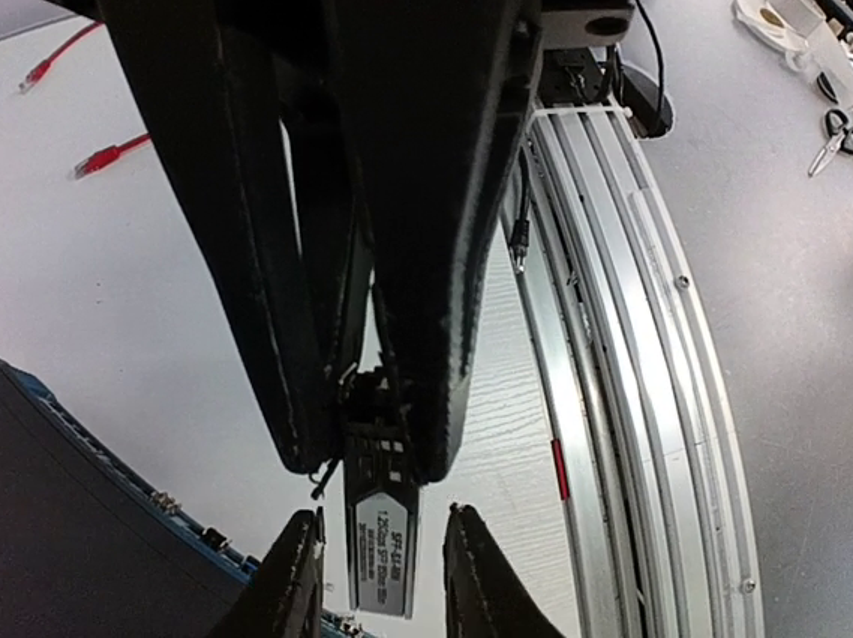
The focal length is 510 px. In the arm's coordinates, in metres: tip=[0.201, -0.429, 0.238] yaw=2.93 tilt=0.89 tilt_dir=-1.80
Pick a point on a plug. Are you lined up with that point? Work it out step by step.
Plug: pixel (381, 556)
Where the gripper would land, going straight down: (383, 533)
Error right in the picture ≈ 0.000 m
Error up in the picture ≈ -0.005 m
Picture right, in the arm's axes = (cos(yaw), sin(yaw)) = (cos(2.93), sin(2.93)) = (-0.978, 0.210)
Picture up, in the arm's axes = (-sin(yaw), cos(yaw)) = (-0.210, -0.978)
Move = error right * picture right + error up * picture up = 0.000 * (-0.978, 0.210) + (-0.005) * (-0.210, -0.978) = (0.001, 0.005) m
New position = tip + move = (0.201, -0.429) + (0.001, 0.005) = (0.202, -0.424) m
Length of the move = sqrt(0.001^2 + 0.005^2) = 0.005 m
Lined up (within 0.02 m)? 0.005 < 0.02, so yes
